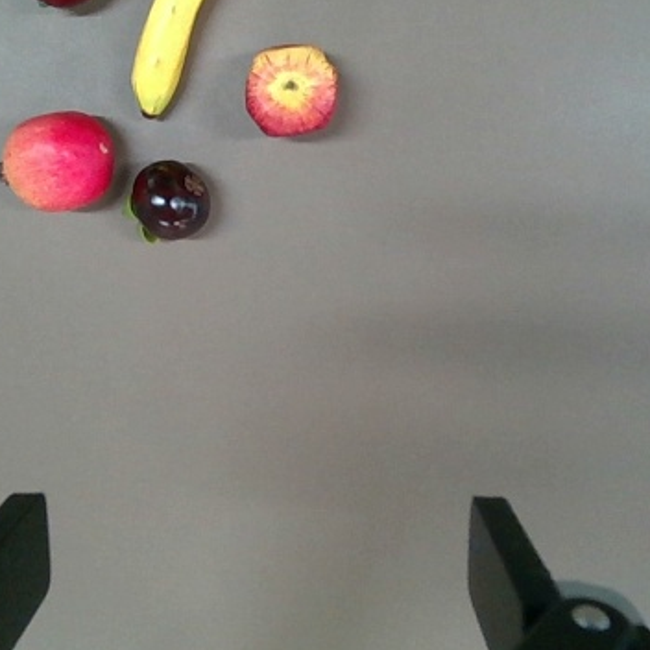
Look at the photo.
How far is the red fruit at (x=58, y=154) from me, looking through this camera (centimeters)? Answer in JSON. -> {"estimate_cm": 50.3}
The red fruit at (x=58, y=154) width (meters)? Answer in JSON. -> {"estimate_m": 0.078}
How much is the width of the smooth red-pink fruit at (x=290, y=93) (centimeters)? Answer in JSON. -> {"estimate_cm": 6.3}
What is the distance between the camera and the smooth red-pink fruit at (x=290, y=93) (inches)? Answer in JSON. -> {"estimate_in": 19.7}
